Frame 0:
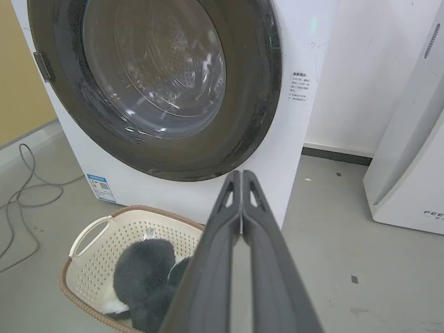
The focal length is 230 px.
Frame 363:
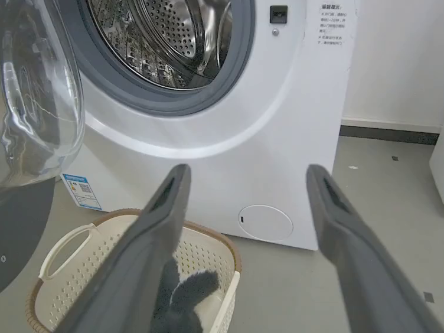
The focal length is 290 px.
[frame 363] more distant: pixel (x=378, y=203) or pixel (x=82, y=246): pixel (x=378, y=203)
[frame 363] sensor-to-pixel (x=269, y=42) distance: 39.0 cm
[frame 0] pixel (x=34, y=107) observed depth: 106.8 cm
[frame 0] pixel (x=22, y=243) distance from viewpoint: 69.7 cm
